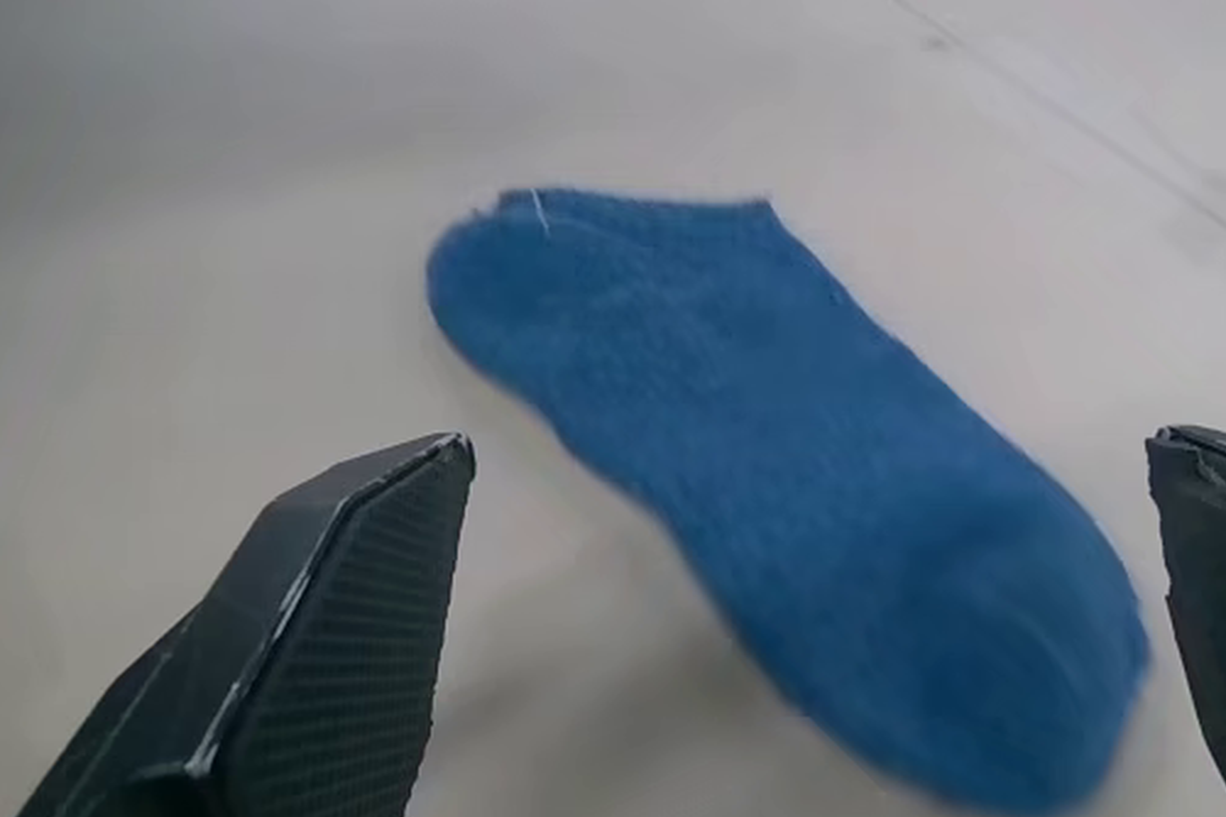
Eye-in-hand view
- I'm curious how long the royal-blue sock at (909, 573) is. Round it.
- 17 centimeters
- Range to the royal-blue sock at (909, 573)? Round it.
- 17 centimeters
